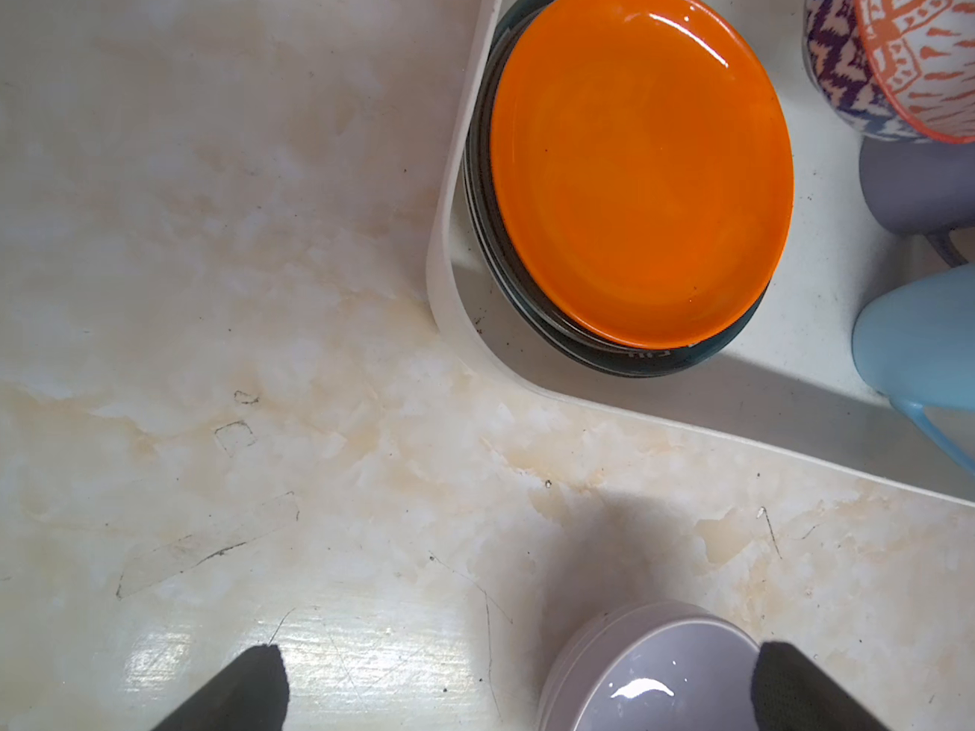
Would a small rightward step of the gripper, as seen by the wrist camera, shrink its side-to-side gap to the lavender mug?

yes

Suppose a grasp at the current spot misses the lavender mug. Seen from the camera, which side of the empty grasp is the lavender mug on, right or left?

right

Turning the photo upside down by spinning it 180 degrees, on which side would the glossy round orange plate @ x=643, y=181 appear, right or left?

left

